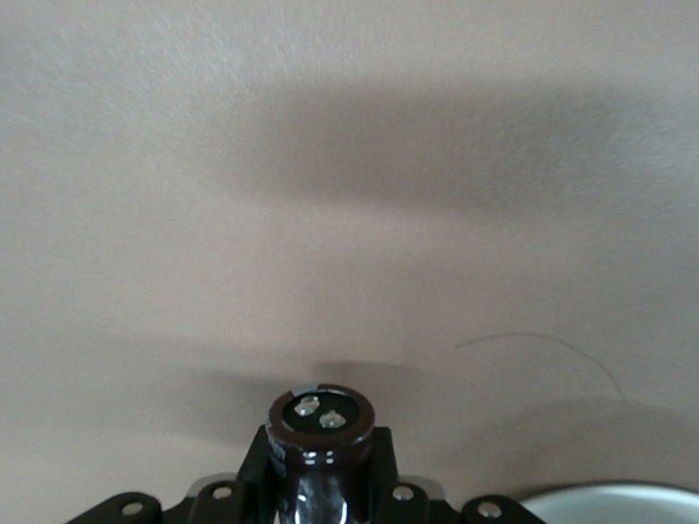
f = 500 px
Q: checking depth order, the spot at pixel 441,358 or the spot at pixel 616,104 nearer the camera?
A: spot at pixel 616,104
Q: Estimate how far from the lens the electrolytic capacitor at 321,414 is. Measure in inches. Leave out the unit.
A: 5.5
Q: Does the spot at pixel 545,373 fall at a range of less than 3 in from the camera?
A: No
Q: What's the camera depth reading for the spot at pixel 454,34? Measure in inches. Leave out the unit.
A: 5.5
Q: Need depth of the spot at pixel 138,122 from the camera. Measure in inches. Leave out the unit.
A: 5.9
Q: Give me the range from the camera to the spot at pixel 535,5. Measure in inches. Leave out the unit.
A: 5.4
